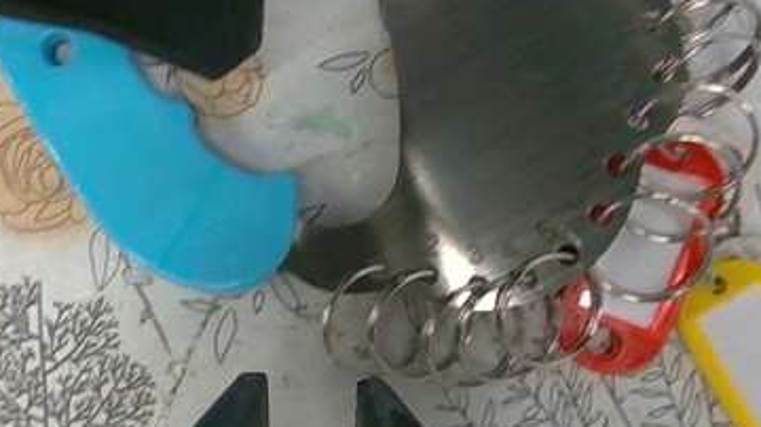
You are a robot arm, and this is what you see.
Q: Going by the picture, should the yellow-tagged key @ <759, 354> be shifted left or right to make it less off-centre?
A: Left
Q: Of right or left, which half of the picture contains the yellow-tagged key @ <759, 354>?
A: Right
